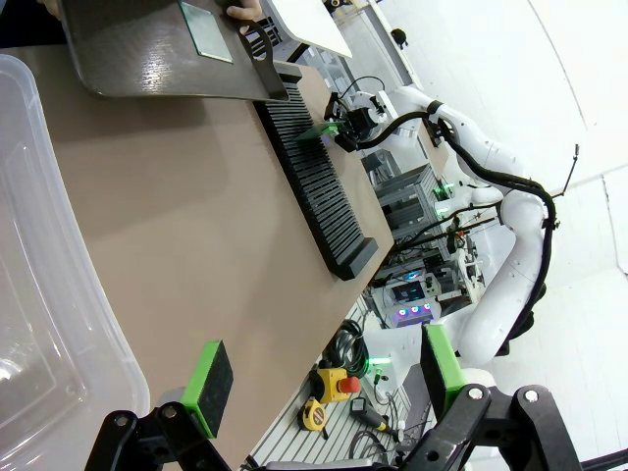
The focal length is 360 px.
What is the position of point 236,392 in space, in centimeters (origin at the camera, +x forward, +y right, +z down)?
(43.4, -10.2, 20.1)

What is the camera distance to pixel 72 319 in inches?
10.22

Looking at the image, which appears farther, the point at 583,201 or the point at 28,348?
the point at 583,201

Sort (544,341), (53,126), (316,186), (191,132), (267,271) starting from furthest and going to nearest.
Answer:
(544,341), (316,186), (267,271), (191,132), (53,126)

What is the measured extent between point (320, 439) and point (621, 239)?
4.673m

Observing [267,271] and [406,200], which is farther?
[406,200]

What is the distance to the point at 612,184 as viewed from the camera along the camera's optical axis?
10.276ft

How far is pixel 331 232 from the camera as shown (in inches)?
28.86

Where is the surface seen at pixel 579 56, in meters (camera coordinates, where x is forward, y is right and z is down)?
(2.761, 2.943, -2.041)

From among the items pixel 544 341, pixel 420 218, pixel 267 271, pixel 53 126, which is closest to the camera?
pixel 53 126

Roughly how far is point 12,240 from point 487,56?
13.988ft

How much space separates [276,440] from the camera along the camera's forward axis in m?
0.640

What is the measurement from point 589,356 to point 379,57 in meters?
3.965

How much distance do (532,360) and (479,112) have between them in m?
2.849

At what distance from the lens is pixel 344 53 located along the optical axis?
1335 mm

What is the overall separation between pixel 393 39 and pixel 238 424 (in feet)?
11.223

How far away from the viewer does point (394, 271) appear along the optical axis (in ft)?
9.656

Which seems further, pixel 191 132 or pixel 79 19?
pixel 191 132

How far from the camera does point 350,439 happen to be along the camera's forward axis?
83.2cm

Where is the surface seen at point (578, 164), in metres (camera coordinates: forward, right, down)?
(3.272, 3.080, -0.888)

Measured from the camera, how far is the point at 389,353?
0.940m

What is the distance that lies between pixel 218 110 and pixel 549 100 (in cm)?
403.9

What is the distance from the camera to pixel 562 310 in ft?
11.490
